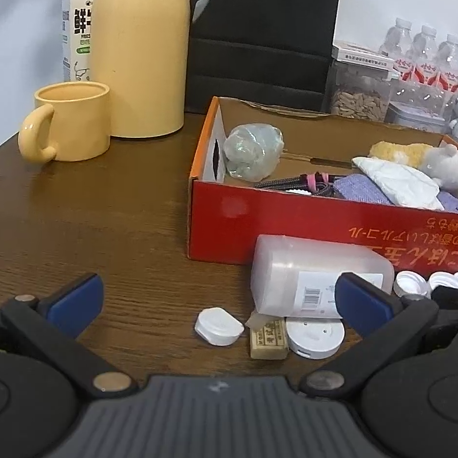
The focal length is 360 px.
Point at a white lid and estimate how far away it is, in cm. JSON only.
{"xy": [220, 326], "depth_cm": 20.8}
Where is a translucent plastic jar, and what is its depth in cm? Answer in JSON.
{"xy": [315, 275], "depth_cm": 19.8}
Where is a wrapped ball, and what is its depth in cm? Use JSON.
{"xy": [252, 151], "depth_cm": 37.9}
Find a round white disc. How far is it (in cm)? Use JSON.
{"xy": [315, 336], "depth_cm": 20.8}
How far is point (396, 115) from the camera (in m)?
0.589
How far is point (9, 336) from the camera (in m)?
0.080
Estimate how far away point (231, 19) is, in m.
0.548
